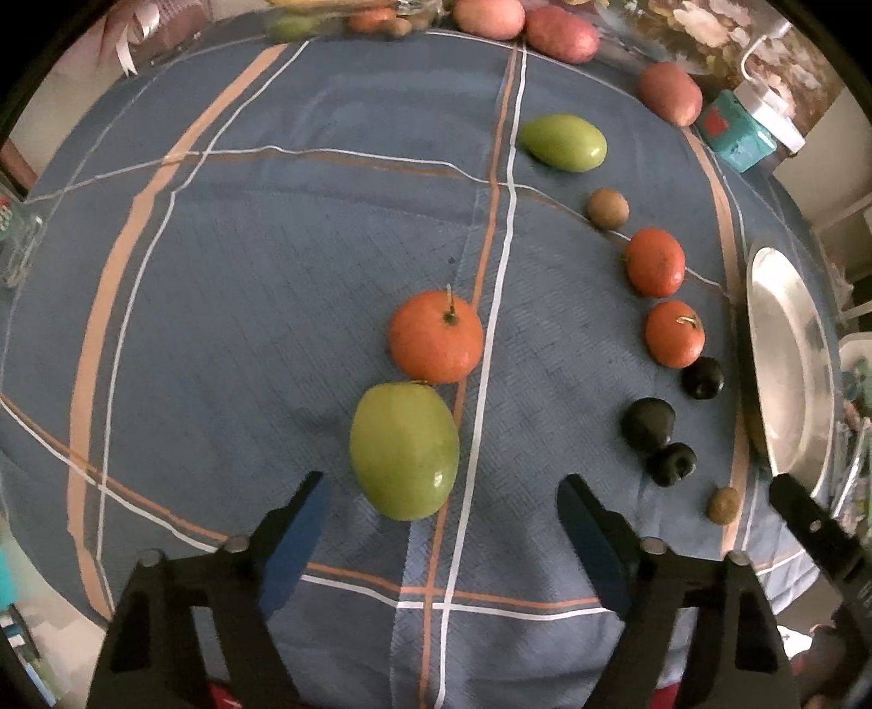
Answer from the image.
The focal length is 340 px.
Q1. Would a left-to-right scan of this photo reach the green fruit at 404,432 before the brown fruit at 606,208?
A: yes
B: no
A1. A

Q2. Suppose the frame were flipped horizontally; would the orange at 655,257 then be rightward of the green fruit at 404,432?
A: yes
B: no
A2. B

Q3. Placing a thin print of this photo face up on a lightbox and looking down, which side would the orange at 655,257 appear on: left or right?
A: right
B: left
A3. A

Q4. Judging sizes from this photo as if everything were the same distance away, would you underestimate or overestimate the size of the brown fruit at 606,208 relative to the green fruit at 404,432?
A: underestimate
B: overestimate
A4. A

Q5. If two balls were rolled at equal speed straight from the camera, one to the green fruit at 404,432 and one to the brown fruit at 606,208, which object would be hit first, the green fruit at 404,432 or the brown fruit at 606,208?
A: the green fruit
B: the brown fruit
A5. A

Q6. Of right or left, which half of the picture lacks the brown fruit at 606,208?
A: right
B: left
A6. B

